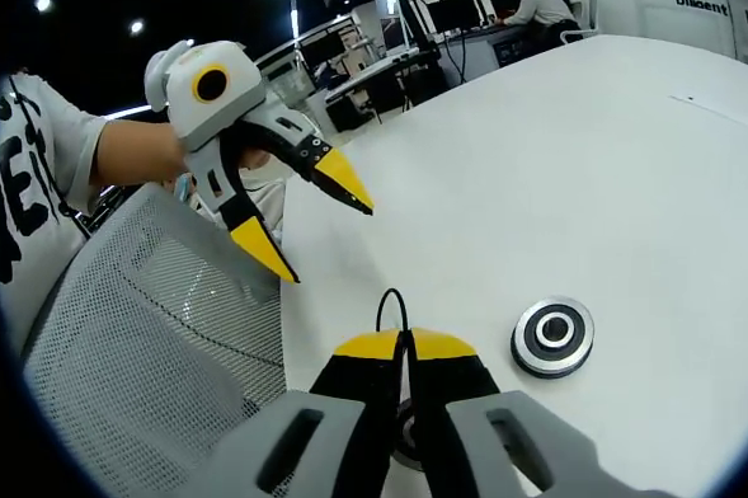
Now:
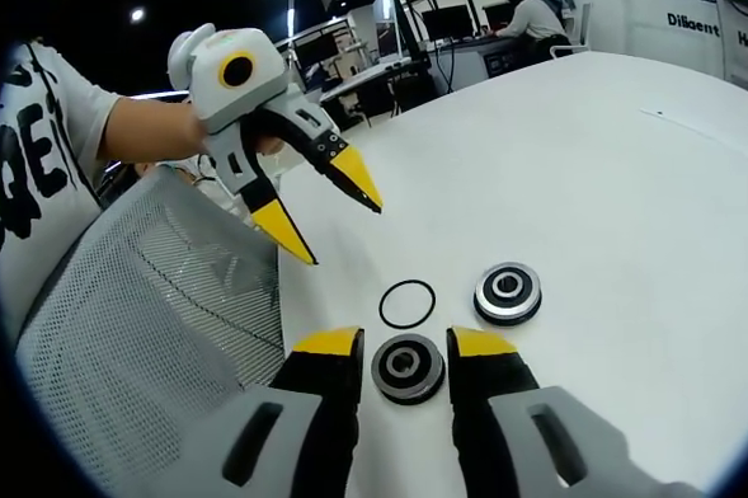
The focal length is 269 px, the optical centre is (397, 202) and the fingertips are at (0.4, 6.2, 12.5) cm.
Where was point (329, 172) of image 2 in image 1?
[315, 177]
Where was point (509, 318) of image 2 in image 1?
[557, 372]
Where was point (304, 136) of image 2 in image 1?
[286, 144]
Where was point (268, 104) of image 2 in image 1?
[247, 116]
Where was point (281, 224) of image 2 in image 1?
[260, 242]
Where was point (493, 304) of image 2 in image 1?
[537, 355]
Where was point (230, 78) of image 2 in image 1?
[205, 93]
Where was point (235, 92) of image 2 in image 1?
[211, 106]
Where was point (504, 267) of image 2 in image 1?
[550, 304]
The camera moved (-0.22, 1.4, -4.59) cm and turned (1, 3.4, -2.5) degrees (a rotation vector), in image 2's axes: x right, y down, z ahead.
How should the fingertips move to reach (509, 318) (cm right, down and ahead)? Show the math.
In image 1: (557, 372)
Lens distortion: too large to triangulate
Depth ~ 13.6 cm
Right of the camera ~ 6.5 cm
Down from the camera ~ 6.7 cm
From the fingertips = (right, down, depth) - fingertips = (6.5, 6.7, 13.6) - (0.4, 6.2, 12.5) = (6.1, 0.5, 1.1) cm
Between the fingers? no
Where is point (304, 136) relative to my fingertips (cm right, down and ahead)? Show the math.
In image 1: (286, 144)
Lens distortion: small
With the camera's turn undone = (286, 144) rotated by (-1, -3.4, 2.5) degrees = (270, 142)
Disparity in x = 270 - 304 = -34 px
Pixels from centre = 270 - 397 = -127 px
Depth = (focal length * move right - pixels from centre * move ahead) / disparity = (269 * (-0.22) - (-127) * (-4.59)) / (-34) = (-59.18 - 582.93) / (-34) = -642.11 / (-34) = 18.9 cm
Right of the camera ~ -7.0 cm
Down from the camera ~ -4.9 cm
From the fingertips = (right, down, depth) - fingertips = (-7.0, -4.9, 18.9) - (0.4, 6.2, 12.5) = (-7.4, -11.1, 6.4) cm
Between the fingers? no
